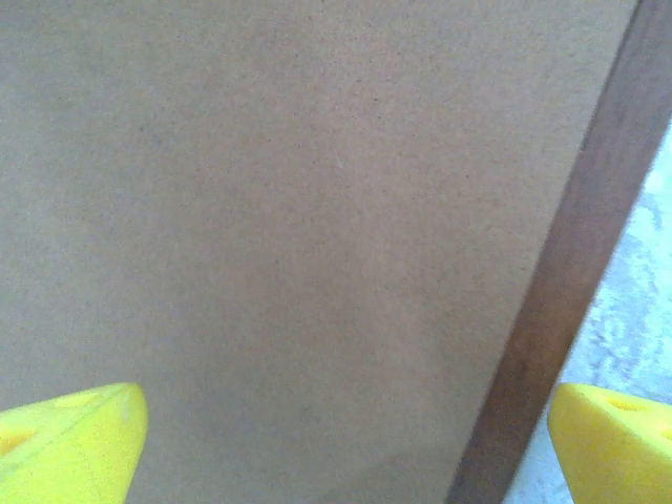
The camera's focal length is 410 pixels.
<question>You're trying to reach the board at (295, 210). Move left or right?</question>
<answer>That's left.</answer>
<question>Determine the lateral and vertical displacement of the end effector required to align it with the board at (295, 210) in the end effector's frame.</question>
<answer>Move the gripper 1.5 centimeters to the left and 3.2 centimeters up.</answer>
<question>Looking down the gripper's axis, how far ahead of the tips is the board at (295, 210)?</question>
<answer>4.3 centimeters.</answer>
